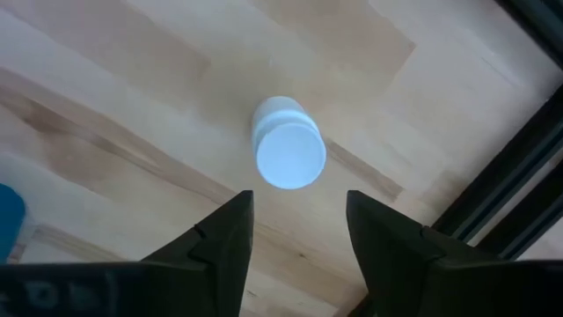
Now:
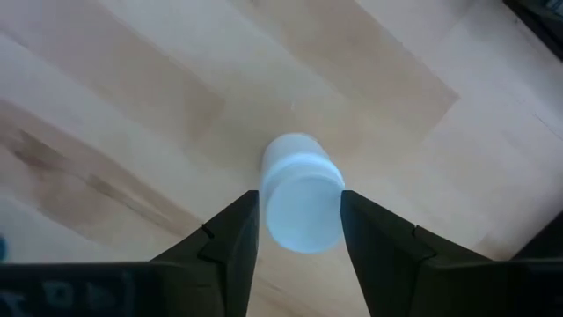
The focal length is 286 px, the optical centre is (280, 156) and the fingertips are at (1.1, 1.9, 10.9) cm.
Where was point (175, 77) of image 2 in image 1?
[167, 44]
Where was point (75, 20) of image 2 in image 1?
out of view
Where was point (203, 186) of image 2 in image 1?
[199, 141]
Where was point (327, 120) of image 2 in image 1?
[304, 78]
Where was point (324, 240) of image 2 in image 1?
[309, 175]
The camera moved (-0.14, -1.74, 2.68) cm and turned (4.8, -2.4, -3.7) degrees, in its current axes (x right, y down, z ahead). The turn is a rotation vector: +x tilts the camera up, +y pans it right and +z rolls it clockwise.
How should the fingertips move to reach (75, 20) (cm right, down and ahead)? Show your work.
In image 1: out of view, so can't triangulate
Depth ≈ 15.7 cm
Right of the camera ≈ -11.4 cm
Down from the camera ≈ -7.5 cm
From the fingertips = (right, down, depth) − fingertips = (-11.4, -7.5, 15.7) − (1.1, 1.9, 10.9) = (-12.5, -9.4, 4.8) cm
Between the fingers? no
